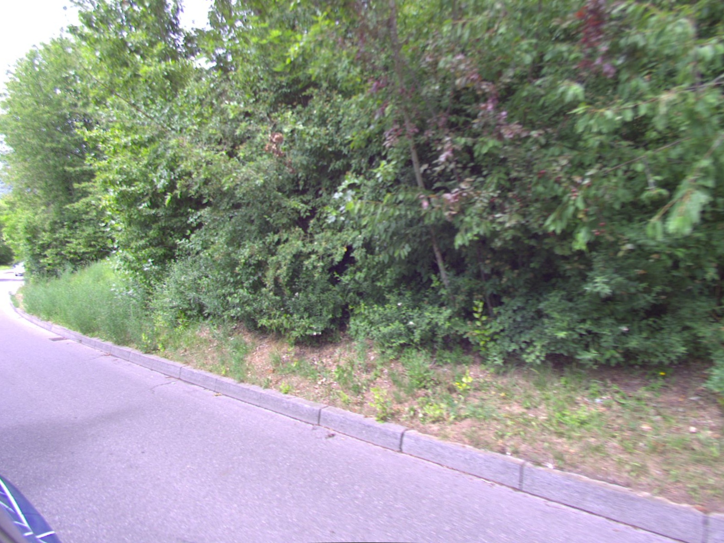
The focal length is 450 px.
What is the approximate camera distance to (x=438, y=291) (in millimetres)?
4812

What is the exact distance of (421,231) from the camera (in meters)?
4.67

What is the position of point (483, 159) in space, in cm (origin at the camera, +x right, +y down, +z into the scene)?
(124, -112, 460)

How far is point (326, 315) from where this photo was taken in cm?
579

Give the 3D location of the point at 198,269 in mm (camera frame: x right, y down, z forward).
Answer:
(-2961, -34, 8207)

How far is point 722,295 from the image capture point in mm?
3559

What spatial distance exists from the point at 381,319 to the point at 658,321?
2625 mm

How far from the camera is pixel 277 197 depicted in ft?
18.0

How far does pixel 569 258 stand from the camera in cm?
413

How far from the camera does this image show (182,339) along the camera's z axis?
7753mm

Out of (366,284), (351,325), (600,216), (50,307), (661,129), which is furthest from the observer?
(50,307)

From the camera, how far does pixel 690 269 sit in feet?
10.9

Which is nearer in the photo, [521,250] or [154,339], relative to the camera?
[521,250]

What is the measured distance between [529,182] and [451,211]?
28.6 inches

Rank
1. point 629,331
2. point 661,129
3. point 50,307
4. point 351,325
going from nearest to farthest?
point 629,331 → point 661,129 → point 351,325 → point 50,307

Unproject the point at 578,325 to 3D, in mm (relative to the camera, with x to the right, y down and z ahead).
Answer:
(1770, 428, 3668)

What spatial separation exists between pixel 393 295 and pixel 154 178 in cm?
488

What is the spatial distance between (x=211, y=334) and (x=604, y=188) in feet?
20.4

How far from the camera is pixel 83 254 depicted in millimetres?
22818

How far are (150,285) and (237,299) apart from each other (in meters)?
4.38

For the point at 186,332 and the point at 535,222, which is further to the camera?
the point at 186,332

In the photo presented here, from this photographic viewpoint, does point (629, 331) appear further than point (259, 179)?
No

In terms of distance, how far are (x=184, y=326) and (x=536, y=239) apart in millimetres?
5760
